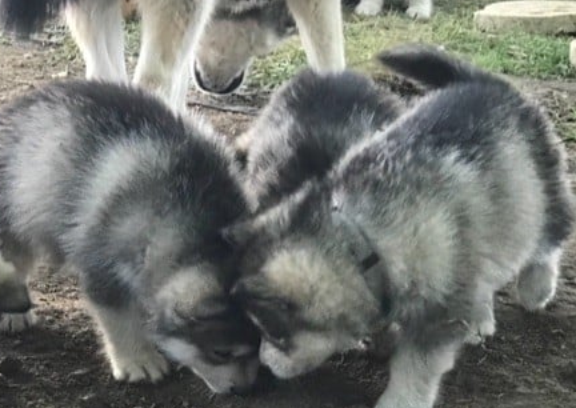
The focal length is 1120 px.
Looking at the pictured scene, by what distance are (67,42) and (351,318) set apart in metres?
2.37

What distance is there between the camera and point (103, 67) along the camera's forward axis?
13.2 ft

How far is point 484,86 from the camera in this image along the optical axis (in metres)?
3.20

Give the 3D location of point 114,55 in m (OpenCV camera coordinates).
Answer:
(-0.63, -0.54, 4.03)

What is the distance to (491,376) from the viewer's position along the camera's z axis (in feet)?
9.71

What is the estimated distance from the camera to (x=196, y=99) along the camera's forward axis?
5024mm

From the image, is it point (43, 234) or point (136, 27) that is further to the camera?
point (136, 27)

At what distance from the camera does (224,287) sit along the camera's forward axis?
104 inches

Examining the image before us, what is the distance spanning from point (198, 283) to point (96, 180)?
0.49m

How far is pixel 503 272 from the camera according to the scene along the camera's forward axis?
2.87 metres

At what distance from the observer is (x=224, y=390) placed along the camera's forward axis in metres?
2.77

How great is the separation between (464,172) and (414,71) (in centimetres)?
78

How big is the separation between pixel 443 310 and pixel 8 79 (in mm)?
2156

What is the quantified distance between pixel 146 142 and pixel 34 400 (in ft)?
2.45

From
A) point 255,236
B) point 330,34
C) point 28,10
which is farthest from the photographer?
point 330,34

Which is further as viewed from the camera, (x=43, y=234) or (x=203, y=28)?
(x=203, y=28)

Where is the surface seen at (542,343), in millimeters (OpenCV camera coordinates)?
(703, 388, 3157)

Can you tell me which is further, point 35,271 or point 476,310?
point 35,271

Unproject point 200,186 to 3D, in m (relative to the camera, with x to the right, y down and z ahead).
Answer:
(-0.23, -0.05, 2.91)

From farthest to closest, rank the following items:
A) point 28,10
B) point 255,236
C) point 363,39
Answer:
point 363,39 → point 28,10 → point 255,236

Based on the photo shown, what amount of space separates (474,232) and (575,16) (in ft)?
10.4

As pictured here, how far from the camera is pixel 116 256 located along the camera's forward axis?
2.84 m

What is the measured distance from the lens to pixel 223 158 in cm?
304
